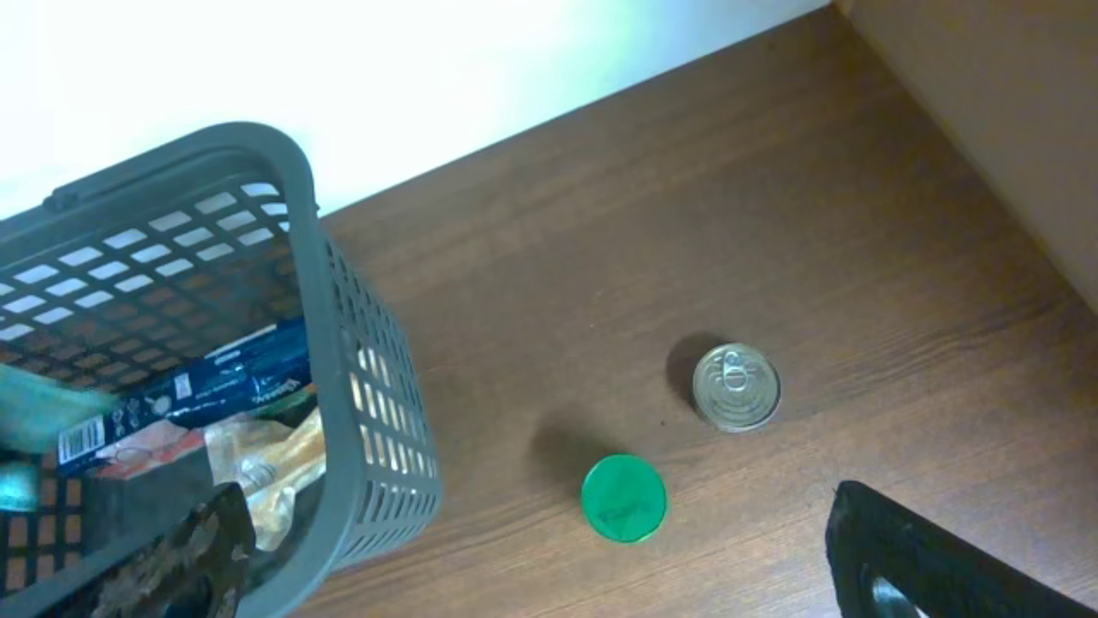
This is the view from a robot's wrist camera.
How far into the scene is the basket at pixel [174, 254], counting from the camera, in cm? 43.4 cm.
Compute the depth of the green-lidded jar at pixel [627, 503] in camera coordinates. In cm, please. 42.5 cm.
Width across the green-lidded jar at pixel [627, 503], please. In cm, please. 6.5 cm.
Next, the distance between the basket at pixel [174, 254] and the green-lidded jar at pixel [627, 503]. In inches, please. 15.9 in.
